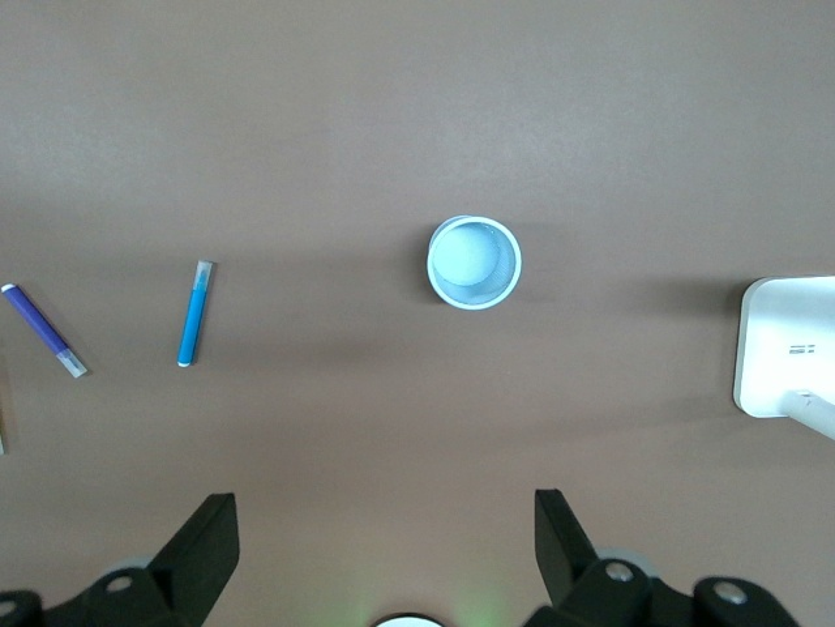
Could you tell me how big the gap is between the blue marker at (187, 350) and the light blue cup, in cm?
24.7 centimetres

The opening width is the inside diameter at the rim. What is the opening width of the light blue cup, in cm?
8.2 centimetres

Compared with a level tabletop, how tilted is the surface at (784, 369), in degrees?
2°

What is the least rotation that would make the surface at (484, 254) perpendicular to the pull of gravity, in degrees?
6°

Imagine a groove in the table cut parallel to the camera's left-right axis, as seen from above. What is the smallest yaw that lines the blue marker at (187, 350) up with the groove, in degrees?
74°

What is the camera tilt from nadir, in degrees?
13°

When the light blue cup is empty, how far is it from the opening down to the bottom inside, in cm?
8.5 centimetres

